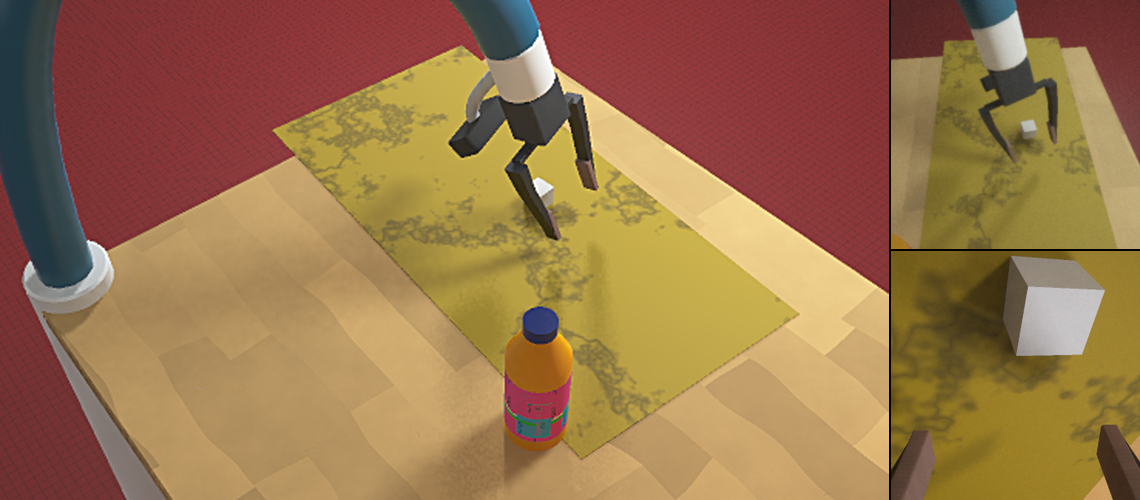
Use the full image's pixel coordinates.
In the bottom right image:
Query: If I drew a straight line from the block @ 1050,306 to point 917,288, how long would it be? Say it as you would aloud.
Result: two inches
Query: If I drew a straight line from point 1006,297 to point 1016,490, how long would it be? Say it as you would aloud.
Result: six inches
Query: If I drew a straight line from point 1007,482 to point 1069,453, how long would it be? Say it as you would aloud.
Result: two inches
